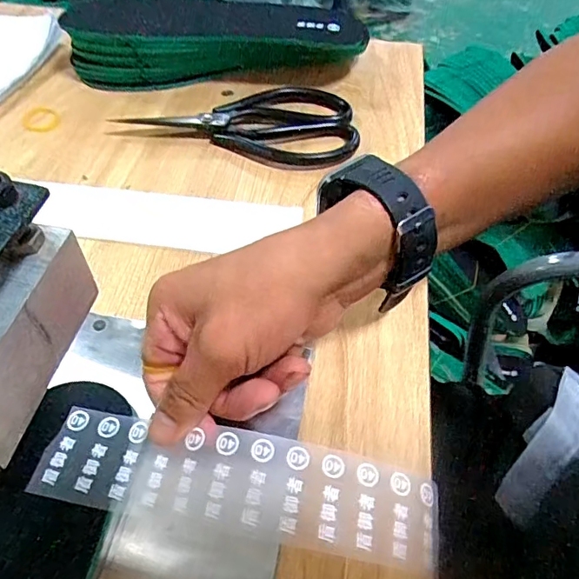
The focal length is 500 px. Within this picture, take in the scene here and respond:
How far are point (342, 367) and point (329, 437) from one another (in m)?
0.04

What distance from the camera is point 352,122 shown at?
41.7 cm

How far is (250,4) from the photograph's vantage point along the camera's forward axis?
2.19 m

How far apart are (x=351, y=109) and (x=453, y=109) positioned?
0.47m

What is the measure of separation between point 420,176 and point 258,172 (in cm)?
17.5

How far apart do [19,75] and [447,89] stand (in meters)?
0.63

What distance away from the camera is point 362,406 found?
0.861ft

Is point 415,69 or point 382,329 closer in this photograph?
point 382,329

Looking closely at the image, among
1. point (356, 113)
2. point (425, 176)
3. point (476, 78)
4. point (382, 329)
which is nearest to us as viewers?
point (425, 176)

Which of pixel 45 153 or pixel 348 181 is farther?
pixel 45 153

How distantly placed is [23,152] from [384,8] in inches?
95.35

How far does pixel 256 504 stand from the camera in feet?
0.69

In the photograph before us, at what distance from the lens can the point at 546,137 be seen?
0.25m

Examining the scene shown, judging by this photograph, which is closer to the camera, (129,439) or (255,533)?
(255,533)

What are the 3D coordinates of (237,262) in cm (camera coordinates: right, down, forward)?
(-2.2, -1.2, 21.9)

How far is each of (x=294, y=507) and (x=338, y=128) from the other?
30.0cm

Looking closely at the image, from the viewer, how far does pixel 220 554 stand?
21.0cm

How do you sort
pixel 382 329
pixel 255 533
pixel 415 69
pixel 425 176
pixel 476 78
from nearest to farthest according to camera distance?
1. pixel 255 533
2. pixel 425 176
3. pixel 382 329
4. pixel 415 69
5. pixel 476 78

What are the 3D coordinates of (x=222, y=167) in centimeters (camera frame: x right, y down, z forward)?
(-5.1, -9.3, 38.4)

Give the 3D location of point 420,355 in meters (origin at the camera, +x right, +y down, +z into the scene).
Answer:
(0.074, 0.037, 0.283)

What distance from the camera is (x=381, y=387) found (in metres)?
0.27

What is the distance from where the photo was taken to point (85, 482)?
0.23m

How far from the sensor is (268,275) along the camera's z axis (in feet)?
0.69
